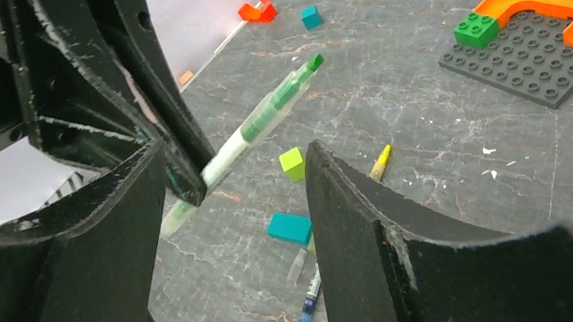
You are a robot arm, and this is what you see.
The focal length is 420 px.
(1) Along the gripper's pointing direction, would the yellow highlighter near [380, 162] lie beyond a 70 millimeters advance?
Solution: Yes
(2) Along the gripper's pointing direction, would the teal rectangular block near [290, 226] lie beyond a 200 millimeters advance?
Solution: No
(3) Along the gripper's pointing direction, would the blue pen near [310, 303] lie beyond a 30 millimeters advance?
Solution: No
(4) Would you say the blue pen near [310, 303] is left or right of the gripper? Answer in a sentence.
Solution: To grasp the blue pen near [310, 303], the jaws have to slide right.
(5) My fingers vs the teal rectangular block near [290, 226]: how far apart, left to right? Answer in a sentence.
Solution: In the left-right direction, the teal rectangular block near [290, 226] is displaced from the claw by 5.5 centimeters to the right.
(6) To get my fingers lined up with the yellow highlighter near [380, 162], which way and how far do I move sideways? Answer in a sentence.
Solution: Centering the tool tip on the yellow highlighter near [380, 162] calls for a sideways translation of 14.8 centimeters to the right.
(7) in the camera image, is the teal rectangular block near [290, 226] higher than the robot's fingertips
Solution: No.
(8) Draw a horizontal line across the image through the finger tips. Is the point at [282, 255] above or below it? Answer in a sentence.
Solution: The point at [282, 255] appears below the finger tips in the image.
